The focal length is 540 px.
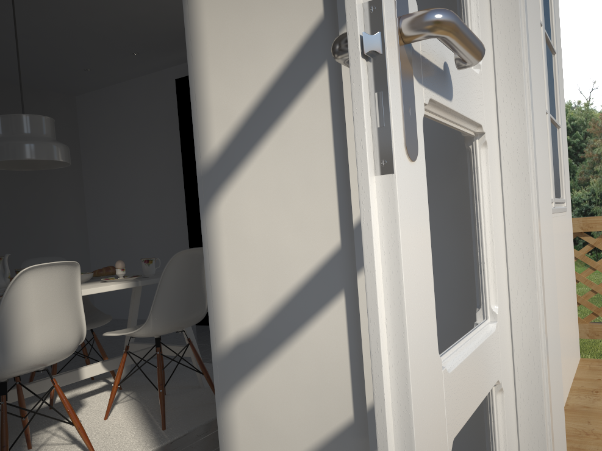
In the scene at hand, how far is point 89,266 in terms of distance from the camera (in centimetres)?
626

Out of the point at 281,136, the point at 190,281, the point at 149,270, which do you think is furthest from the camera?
the point at 149,270

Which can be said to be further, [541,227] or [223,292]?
[223,292]

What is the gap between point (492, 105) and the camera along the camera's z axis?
1012 mm

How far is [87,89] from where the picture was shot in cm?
607

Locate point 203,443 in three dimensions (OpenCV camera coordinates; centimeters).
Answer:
(-40, 90, 220)

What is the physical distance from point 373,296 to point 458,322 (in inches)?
25.8

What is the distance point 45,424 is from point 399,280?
8.39ft

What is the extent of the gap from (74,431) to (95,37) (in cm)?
336

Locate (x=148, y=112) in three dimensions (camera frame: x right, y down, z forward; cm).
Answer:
(-159, -118, 570)

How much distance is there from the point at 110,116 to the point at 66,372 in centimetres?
399

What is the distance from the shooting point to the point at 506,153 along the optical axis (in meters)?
1.03

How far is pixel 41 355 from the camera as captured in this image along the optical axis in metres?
1.89

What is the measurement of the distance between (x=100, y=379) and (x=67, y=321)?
1.55 m

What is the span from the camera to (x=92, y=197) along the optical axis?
20.4 ft

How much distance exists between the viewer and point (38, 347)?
1.87 metres

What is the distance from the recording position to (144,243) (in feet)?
19.1

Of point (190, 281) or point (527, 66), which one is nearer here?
point (527, 66)

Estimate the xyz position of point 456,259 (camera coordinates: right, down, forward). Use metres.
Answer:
(0.33, 0.07, 1.16)

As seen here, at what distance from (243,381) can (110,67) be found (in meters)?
4.65

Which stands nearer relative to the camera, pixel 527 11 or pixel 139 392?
pixel 527 11

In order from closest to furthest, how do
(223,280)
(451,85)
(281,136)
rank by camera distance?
(451,85), (281,136), (223,280)

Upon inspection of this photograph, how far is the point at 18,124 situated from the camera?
245 cm
